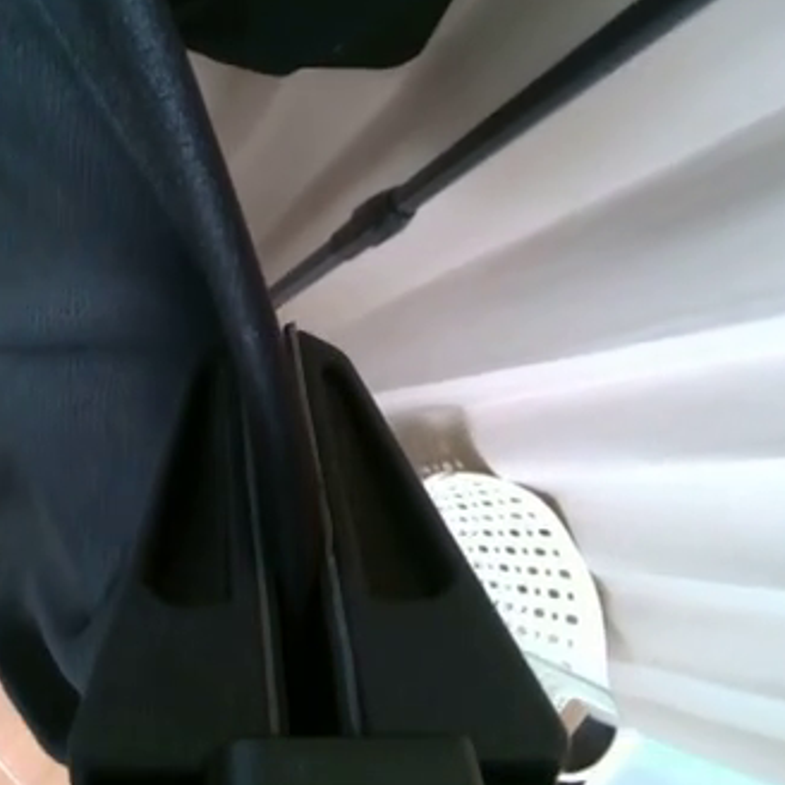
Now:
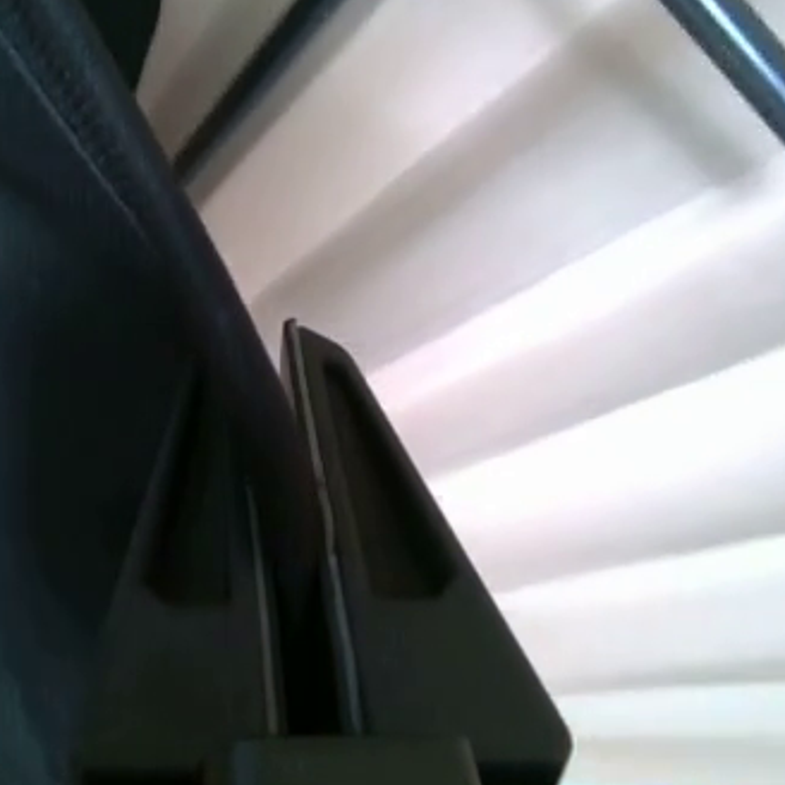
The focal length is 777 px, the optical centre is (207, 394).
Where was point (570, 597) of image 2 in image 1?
out of view
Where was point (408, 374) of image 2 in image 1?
[699, 349]
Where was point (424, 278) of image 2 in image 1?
[748, 254]
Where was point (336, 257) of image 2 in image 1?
[643, 210]
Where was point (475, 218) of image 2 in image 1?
out of view
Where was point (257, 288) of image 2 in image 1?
[543, 225]
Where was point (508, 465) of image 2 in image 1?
out of view
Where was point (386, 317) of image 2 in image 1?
[689, 285]
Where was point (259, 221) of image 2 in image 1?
[561, 157]
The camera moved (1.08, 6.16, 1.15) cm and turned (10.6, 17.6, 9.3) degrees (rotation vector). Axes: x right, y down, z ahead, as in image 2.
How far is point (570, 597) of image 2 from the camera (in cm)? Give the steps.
Same point in image 1: out of view, so can't triangulate
Estimated depth ≈ 84.6 cm
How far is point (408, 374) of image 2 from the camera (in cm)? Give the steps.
Same point in image 1: (699, 349)
Lens distortion: small
Without the rotation = (699, 349) rotated by (-10.6, -17.6, -9.3) degrees = (411, 439)
Parallax in y = 439 − 374 = 65 px
Pixels from centre = 439 − 394 = 45 px
Depth = (focal length × move down − pixels from centre × move ahead) / parallax = (777 × 6.16 − 45 × 1.15) / 65 = (4786.32 − 51.75) / 65 = 4734.57 / 65 = 72.8 cm
